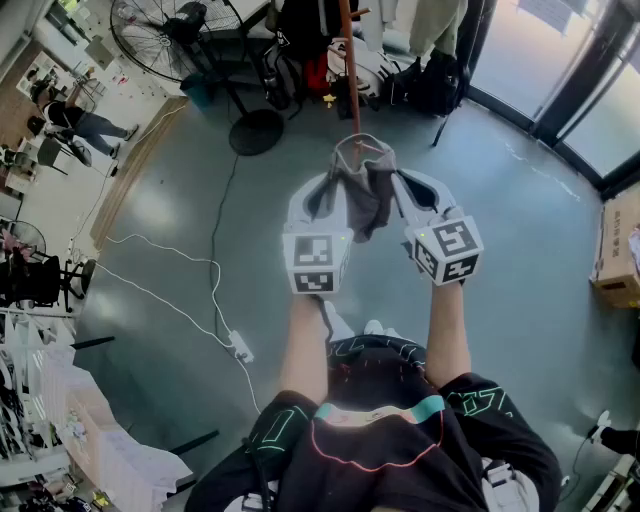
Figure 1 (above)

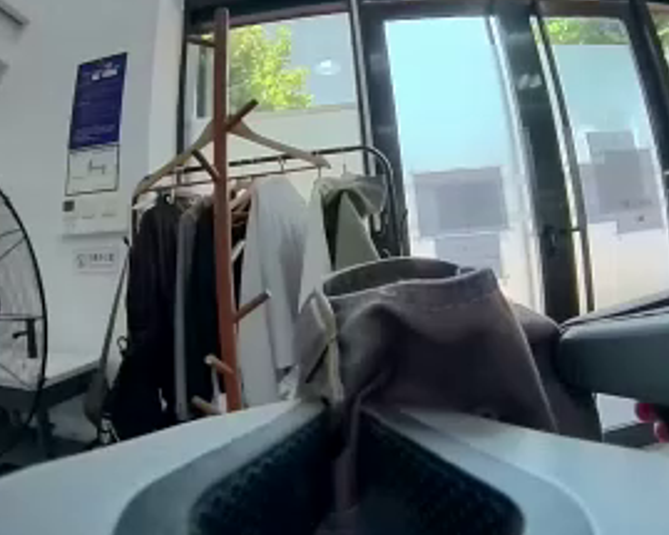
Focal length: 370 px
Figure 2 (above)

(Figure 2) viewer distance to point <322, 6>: 1.7 m.
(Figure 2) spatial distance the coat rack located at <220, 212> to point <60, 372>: 1.1 m.
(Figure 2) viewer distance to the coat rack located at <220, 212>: 0.7 m.
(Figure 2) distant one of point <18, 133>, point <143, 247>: Point <18, 133>.
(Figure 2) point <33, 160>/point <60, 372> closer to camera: Point <60, 372>.
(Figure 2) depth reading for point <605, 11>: 1.5 m.
